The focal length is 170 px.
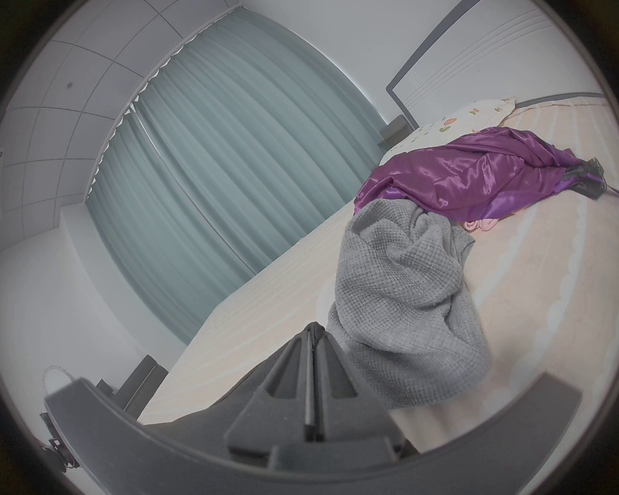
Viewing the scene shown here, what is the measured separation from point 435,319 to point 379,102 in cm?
152.8

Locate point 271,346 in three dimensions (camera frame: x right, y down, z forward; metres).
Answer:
(-0.072, 0.190, 0.286)

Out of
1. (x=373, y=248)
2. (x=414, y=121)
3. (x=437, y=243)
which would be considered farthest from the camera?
(x=414, y=121)

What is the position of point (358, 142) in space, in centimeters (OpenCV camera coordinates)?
(40.6, -86.5, 121.2)

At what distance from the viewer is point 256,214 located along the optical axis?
132.8 cm

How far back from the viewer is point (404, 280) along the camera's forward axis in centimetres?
11.1

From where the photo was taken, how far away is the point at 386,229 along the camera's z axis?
13.4 centimetres

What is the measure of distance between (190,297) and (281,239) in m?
1.250

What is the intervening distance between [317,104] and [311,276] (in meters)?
1.424

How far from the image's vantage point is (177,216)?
1310 mm

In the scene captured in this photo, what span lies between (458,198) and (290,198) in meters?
1.237

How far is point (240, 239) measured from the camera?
138.2 cm

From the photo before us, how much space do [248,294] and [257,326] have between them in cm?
40.1

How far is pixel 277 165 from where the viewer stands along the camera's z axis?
1233mm

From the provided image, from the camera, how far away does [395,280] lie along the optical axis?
4.39 inches

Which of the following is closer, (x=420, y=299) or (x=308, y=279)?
(x=420, y=299)

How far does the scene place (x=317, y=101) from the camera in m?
1.108

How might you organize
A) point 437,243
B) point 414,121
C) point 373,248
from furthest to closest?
point 414,121 > point 373,248 > point 437,243

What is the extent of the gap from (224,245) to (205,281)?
0.468 m

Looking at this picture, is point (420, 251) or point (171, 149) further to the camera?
point (171, 149)

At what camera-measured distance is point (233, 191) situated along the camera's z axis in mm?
1272

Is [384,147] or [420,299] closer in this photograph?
[420,299]

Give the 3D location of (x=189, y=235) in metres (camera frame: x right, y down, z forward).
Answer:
(-1.131, -0.115, 1.364)
